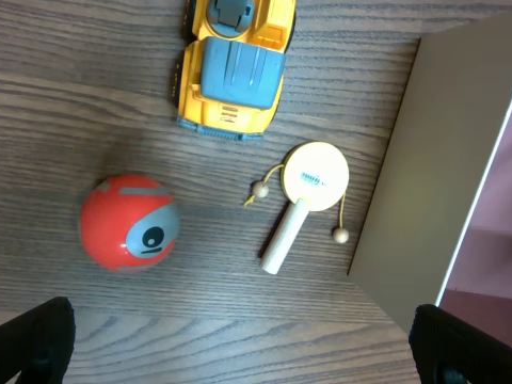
Q1. Is the red ball at (130,217)'s width under 25mm? Yes or no?
A1. No

Q2. What's farther from the viewpoint: the red ball at (130,217) or the pale yellow disc toy at (315,174)?
A2. The pale yellow disc toy

Q3. Not the pixel distance, the real one: how far is the red ball at (130,217) from the pale yellow disc toy at (315,174)? A rough figure will do.
A3. 130mm

